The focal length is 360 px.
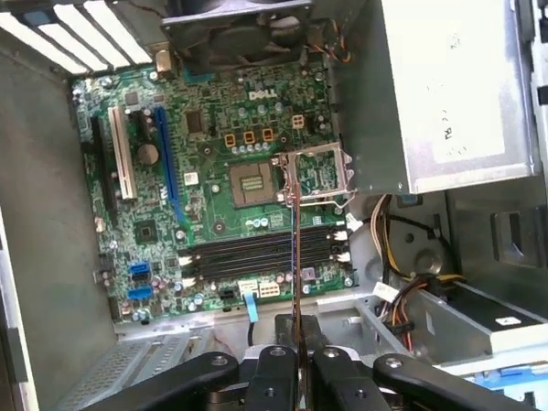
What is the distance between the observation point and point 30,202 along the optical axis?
26.5 centimetres

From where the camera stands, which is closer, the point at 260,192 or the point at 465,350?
the point at 465,350

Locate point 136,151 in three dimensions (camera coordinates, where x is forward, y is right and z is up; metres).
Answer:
(0.348, -0.132, 0.052)

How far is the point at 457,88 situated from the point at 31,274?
30.8 centimetres

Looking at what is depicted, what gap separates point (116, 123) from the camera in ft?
1.100

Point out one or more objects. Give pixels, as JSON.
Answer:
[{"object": "ram", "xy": [295, 256]}]

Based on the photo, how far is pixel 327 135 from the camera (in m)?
0.354

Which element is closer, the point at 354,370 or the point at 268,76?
the point at 354,370

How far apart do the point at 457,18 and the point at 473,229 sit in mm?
184

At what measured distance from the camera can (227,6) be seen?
211 mm

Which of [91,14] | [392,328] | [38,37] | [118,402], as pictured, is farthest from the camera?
[392,328]

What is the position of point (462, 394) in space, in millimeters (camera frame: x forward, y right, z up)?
(89, 47, -47)

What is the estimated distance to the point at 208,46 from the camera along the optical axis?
25.0 cm

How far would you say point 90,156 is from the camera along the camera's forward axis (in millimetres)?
347

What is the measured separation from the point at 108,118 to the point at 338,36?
0.224 m

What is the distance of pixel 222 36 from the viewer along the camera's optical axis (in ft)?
0.790

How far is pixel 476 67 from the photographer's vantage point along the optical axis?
215mm

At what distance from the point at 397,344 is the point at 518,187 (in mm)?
135
